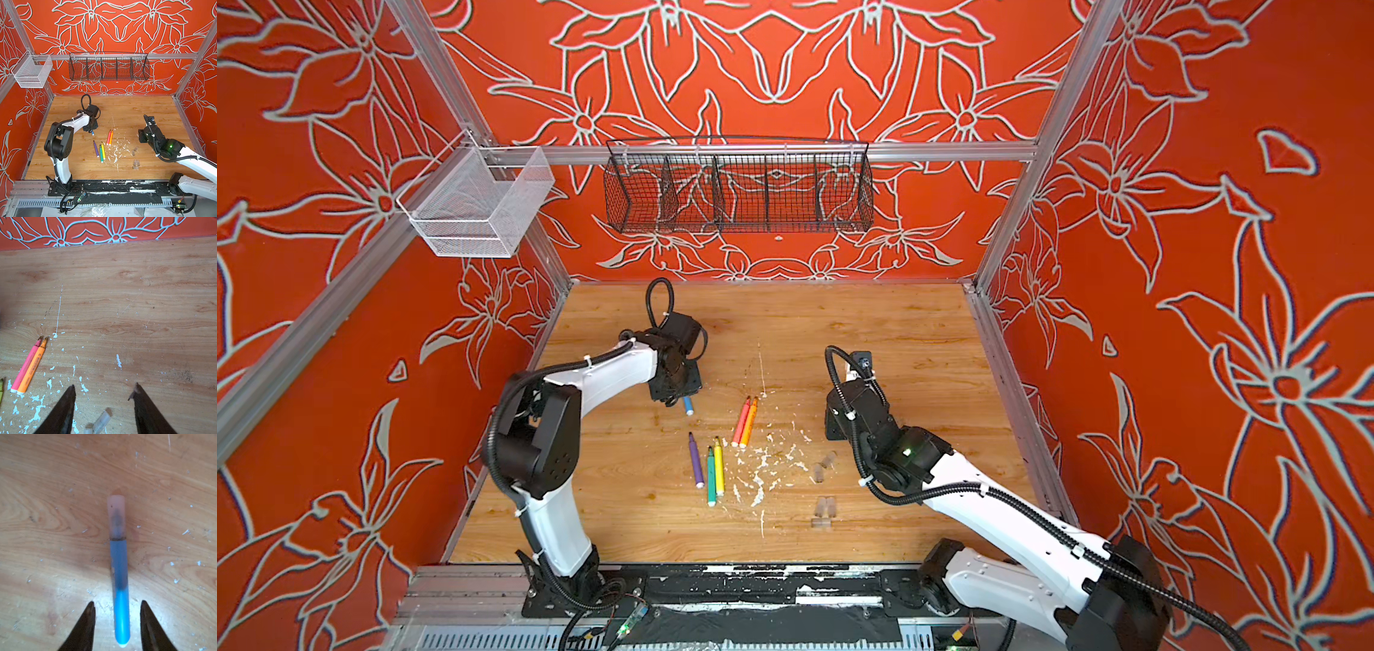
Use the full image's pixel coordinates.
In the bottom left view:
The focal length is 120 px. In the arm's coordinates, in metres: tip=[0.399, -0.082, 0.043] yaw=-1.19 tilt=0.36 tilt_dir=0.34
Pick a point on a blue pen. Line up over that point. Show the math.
Blue pen: pixel (119, 574)
Going straight down, the gripper lands at: (113, 595)
Gap right in the picture ~ 0.006 m
Gap up in the picture ~ 0.019 m
Picture right, in the arm's axes = (cos(yaw), sin(yaw)) = (cos(-1.19), sin(-1.19)) = (0.372, -0.928)
Picture up, in the arm's axes = (-sin(yaw), cos(yaw)) = (0.928, 0.372)
Move = gap right * picture right + gap up * picture up = 0.006 * (0.372, -0.928) + 0.019 * (0.928, 0.372) = (0.020, 0.001) m
Target = tip + move = (0.399, -0.082) + (0.020, 0.001) = (0.419, -0.081) m
Length of the move = sqrt(0.020**2 + 0.001**2) = 0.02002 m
Already lined up (within 0.02 m)? 0.02002 >= 0.02, so no
